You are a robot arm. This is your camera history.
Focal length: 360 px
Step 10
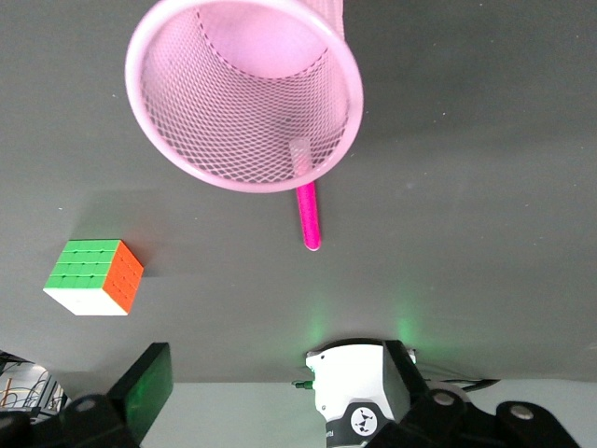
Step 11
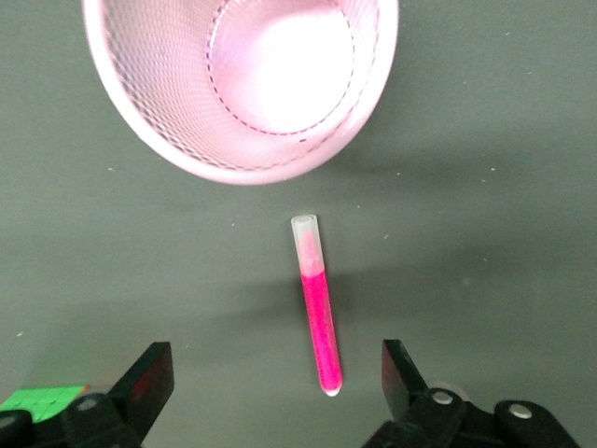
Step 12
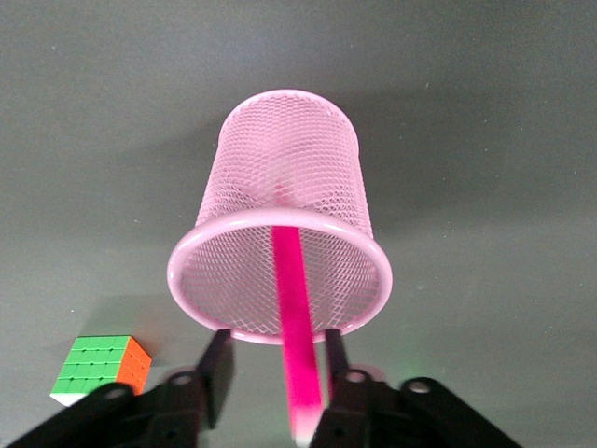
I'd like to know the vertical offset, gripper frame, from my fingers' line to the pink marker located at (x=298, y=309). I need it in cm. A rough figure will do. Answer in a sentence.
To bring the jaws onto the pink marker located at (x=298, y=309) vertically in the wrist view, the gripper should travel 3 cm up.
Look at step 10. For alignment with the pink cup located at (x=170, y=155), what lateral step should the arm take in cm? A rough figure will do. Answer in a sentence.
In the left-right direction, the pink cup located at (x=170, y=155) is displaced from the claw by 5 cm left.
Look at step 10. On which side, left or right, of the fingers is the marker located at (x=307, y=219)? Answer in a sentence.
Relative to the gripper, the marker located at (x=307, y=219) is on the right.
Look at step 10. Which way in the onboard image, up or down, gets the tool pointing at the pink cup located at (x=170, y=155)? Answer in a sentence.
Aiming the end effector at the pink cup located at (x=170, y=155) requires, in the camera image, a move up.
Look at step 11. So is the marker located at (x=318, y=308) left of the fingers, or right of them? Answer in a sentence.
Horizontally, the marker located at (x=318, y=308) is offset from the gripper to the right.
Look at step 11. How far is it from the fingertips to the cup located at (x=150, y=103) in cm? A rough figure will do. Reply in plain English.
Straight-line range from the fingertips to the cup located at (x=150, y=103): 12 cm.
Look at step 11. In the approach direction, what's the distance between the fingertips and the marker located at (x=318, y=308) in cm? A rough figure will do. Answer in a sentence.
The fingertips would draw level with the marker located at (x=318, y=308) after a forward move of 7 cm.
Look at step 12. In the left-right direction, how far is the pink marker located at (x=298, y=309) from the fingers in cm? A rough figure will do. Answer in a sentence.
Taken left-right from the claw, the pink marker located at (x=298, y=309) is located 1 cm right.
